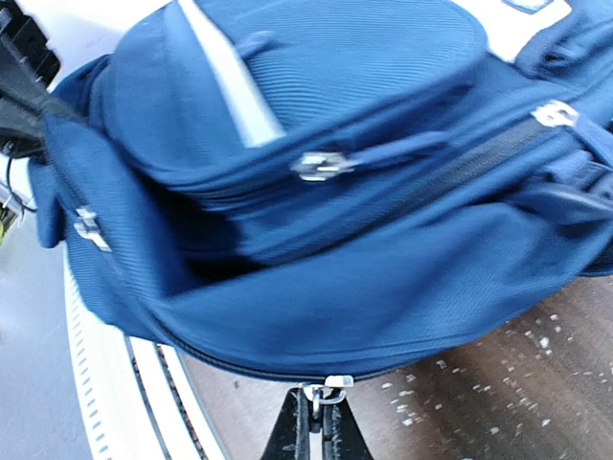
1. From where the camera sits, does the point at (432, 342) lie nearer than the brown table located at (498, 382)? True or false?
true
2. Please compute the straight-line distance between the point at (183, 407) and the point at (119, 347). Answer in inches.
3.5 inches
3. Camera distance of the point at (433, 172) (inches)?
3.5 inches
